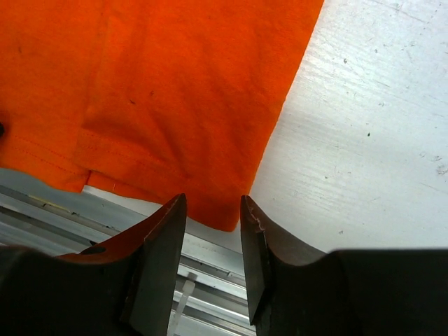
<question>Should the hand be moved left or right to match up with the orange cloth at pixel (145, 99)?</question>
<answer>Left</answer>
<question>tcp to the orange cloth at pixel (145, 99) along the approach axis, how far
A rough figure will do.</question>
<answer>5 centimeters</answer>
